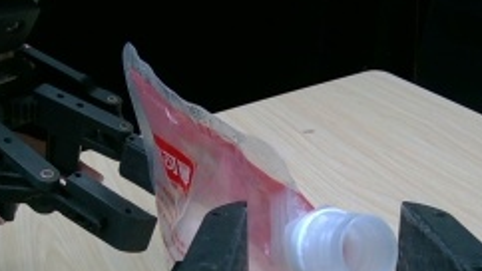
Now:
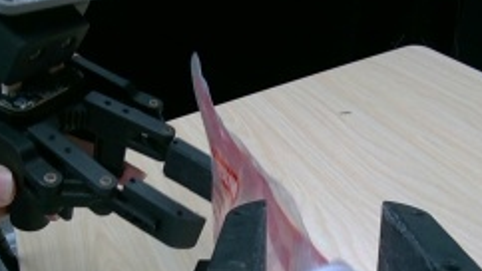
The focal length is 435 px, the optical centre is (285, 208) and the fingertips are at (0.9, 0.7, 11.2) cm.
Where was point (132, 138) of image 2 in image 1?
[87, 135]
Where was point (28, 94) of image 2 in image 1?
out of view
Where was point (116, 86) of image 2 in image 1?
[72, 80]
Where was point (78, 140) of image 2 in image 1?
[28, 137]
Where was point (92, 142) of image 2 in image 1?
[44, 140]
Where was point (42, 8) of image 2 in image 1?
out of view
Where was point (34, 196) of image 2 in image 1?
out of view
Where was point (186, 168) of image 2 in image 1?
[142, 166]
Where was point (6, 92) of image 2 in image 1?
out of view
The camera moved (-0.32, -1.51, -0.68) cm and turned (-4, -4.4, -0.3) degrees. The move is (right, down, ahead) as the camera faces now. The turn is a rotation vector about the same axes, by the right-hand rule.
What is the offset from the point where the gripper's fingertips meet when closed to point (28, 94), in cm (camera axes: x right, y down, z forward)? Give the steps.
Match in image 1: out of view, so can't triangulate
Estimated depth ~ 20.2 cm
Right of the camera ~ -12.1 cm
Down from the camera ~ -5.4 cm
From the fingertips = (right, down, depth) - fingertips = (-12.1, -5.4, 20.2) - (0.9, 0.7, 11.2) = (-13.0, -6.1, 9.0) cm
Between the fingers? no
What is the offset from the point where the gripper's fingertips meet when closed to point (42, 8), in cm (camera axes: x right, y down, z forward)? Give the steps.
Match in image 1: out of view, so can't triangulate
Estimated depth ~ 18.8 cm
Right of the camera = (x - centre x) * depth / focal length = (42 - 285) * 18.8 / 435 = -10.5 cm
Down from the camera = (y - centre y) * depth / focal length = (8 - 208) * 18.8 / 435 = -8.6 cm
From the fingertips = (right, down, depth) - fingertips = (-10.5, -8.6, 18.8) - (0.9, 0.7, 11.2) = (-11.4, -9.3, 7.6) cm
Between the fingers? no
